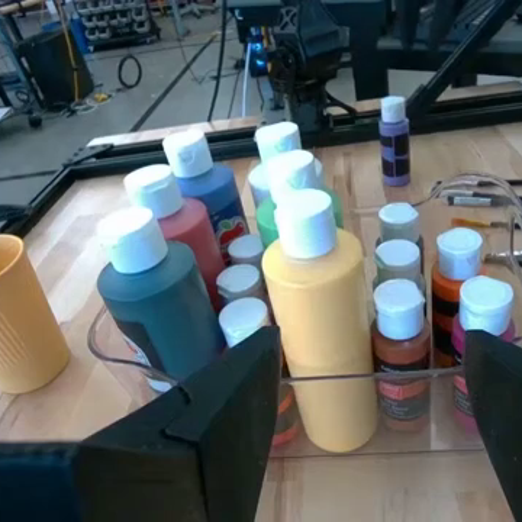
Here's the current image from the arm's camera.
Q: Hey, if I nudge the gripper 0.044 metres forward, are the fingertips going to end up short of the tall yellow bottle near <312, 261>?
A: yep
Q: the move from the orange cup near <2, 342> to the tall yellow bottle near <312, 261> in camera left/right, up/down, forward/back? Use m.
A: 0.226 metres to the right; 0.057 metres up; 0.116 metres back
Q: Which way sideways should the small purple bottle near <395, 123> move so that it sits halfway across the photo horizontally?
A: left
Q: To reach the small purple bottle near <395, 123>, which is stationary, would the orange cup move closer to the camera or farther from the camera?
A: farther
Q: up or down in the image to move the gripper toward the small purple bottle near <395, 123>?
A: up
